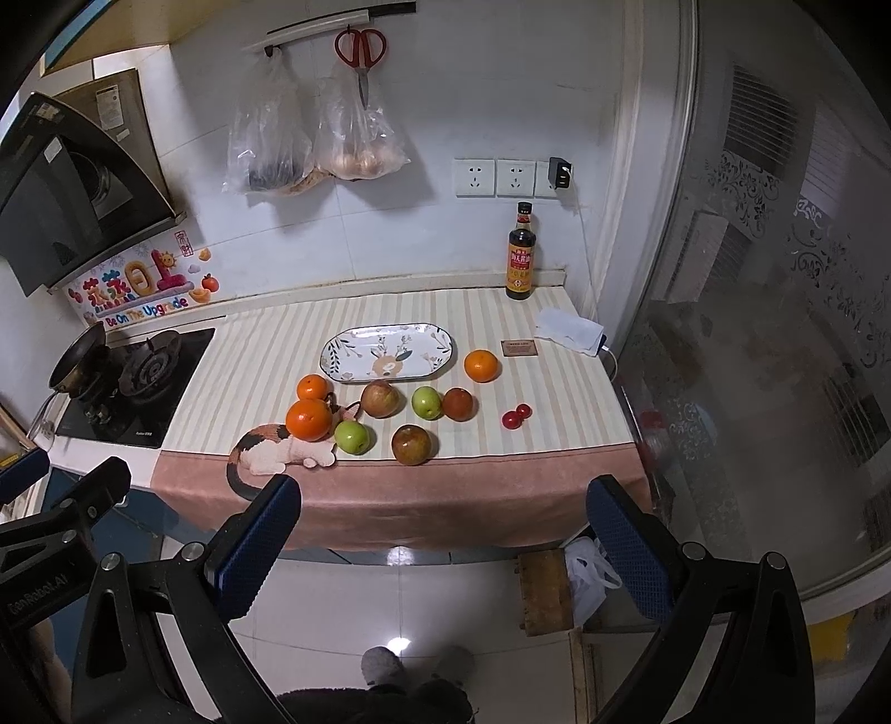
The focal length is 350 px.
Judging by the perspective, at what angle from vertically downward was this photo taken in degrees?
approximately 43 deg

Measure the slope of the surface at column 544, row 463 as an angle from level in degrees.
approximately 0 deg

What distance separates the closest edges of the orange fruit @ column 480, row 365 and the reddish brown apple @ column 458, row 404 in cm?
approximately 6.0 centimeters

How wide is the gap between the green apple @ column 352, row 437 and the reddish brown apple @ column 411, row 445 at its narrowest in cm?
approximately 5.0 centimeters

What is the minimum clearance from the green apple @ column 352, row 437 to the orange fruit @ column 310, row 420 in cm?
approximately 2.4 centimeters

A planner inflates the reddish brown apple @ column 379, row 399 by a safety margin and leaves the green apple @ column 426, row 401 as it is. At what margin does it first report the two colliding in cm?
approximately 2.7 centimeters

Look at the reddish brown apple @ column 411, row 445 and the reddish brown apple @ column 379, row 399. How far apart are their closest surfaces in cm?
approximately 6.1 centimeters

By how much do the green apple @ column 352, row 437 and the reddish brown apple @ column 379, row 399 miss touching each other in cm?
approximately 3.5 centimeters

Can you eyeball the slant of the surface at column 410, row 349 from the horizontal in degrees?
approximately 1 deg

